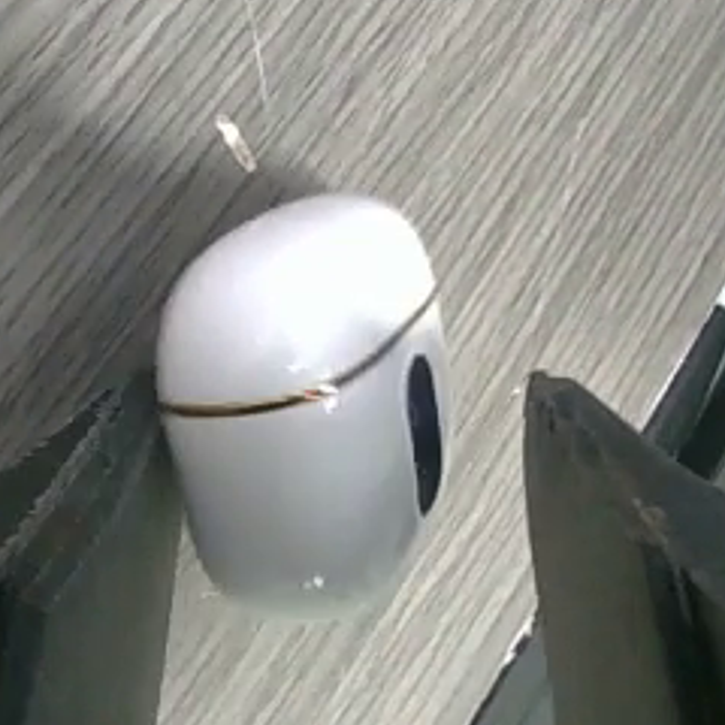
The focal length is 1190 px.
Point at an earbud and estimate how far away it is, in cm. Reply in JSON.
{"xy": [300, 351], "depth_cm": 12.6}
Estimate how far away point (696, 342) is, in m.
0.217
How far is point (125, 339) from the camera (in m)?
0.150
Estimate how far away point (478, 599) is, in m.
0.193
